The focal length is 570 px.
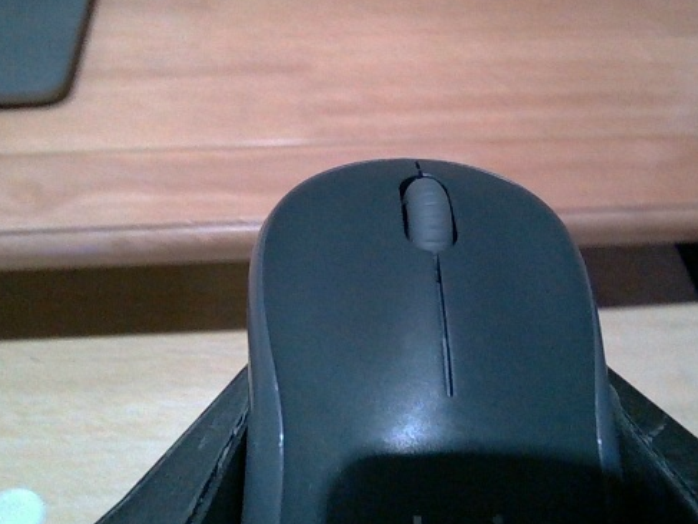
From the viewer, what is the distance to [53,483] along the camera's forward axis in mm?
248

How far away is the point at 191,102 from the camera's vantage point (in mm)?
269

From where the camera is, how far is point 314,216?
94mm

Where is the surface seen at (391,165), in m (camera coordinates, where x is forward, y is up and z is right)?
(0.102, 0.017, 0.008)

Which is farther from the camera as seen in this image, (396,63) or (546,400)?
(396,63)

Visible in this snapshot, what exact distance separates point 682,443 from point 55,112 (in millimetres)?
276

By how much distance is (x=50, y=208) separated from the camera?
0.231m

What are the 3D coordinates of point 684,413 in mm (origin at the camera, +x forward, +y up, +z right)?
(259, -71, 156)

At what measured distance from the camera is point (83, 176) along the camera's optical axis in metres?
0.241

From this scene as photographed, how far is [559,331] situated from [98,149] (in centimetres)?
22.5

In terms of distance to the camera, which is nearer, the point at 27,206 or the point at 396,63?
the point at 27,206

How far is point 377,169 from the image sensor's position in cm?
10.1

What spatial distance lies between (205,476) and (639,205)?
22.4cm

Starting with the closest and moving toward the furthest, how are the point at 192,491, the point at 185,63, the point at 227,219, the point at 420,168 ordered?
1. the point at 192,491
2. the point at 420,168
3. the point at 227,219
4. the point at 185,63

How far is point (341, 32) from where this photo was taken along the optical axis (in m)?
0.305

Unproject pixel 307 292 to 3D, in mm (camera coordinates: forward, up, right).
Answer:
(84, -4, -6)

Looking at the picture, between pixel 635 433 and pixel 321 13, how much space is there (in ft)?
0.962

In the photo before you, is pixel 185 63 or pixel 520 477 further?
pixel 185 63

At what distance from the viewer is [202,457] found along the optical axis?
7.3 centimetres

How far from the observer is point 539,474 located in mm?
70

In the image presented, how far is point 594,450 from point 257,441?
0.146 ft

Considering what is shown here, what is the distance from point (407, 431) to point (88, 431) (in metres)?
0.232

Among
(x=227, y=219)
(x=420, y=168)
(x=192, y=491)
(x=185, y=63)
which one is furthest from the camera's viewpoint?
(x=185, y=63)
